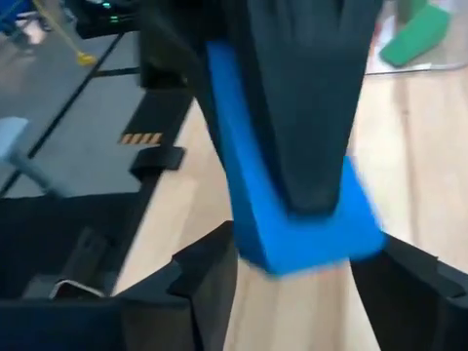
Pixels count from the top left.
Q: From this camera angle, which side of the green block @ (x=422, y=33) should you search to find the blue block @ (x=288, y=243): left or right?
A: left
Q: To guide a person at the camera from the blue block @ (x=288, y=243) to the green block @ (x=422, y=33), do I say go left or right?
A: right
